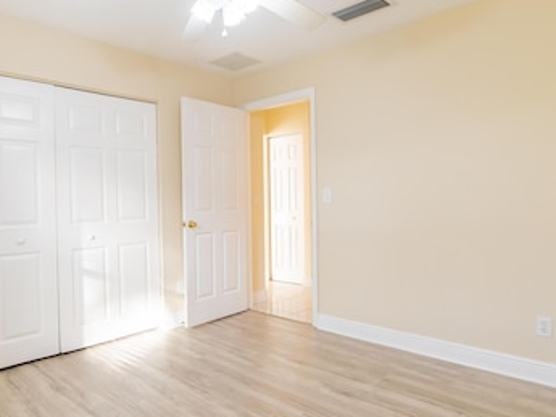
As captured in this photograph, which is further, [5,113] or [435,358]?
[435,358]

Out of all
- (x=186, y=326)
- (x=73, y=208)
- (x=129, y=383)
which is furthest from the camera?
(x=186, y=326)

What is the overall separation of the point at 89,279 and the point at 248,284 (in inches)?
68.8

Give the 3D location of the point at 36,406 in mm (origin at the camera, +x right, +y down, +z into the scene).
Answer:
(-1413, 1152, 2037)

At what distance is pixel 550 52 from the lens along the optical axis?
2600mm

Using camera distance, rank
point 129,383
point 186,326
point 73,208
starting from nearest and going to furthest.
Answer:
point 129,383, point 73,208, point 186,326

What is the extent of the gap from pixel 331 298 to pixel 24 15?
332 centimetres

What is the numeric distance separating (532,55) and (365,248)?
68.1 inches

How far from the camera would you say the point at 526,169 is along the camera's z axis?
106 inches

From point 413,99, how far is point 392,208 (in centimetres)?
86

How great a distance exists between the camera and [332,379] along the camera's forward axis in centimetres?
260

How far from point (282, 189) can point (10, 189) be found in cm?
371

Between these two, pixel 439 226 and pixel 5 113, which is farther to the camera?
pixel 439 226

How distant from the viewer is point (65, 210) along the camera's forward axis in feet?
9.03

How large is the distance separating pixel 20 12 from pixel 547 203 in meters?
3.69

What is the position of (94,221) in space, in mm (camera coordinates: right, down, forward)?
(-1527, 106, 2940)

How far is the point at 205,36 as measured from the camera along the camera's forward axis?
3.00 metres

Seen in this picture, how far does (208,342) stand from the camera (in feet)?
10.3

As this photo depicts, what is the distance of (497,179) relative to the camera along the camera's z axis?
2803 mm

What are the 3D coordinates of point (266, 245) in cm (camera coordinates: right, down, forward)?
(-19, 47, 488)

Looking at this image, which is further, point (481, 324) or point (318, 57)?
point (318, 57)

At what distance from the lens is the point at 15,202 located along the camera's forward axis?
2474 millimetres

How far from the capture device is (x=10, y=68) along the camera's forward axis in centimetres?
243
